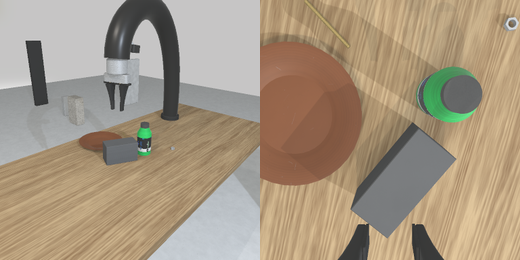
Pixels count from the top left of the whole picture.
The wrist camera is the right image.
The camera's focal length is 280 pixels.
Question: How far into the scene is the point at (509, 110), counting from the camera (cm)? Round it. Say it as you would aloud.
Answer: Thirty-three centimetres.

Question: Depth reading at the plate @ (289, 113) (cm)? Round it. Say it as you would aloud.
Answer: Thirty-three centimetres.

Question: what's the real distance the nut @ (513, 21) to the block @ (401, 180)
[cm] Round it. Say it as you would aloud.
Answer: Twenty-two centimetres.

